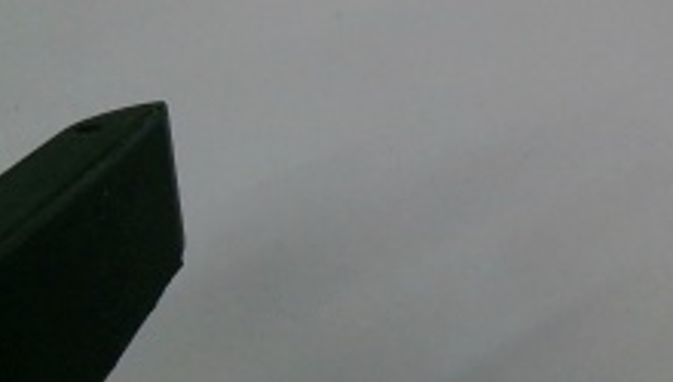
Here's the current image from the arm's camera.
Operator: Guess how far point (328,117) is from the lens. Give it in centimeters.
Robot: 20.0 cm
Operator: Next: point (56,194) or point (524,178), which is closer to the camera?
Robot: Point (56,194)
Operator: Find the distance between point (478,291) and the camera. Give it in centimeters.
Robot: 17.3 cm
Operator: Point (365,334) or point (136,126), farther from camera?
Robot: Point (365,334)
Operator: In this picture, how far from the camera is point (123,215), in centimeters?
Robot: 8.5 cm
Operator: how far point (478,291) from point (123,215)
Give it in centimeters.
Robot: 11.0 cm
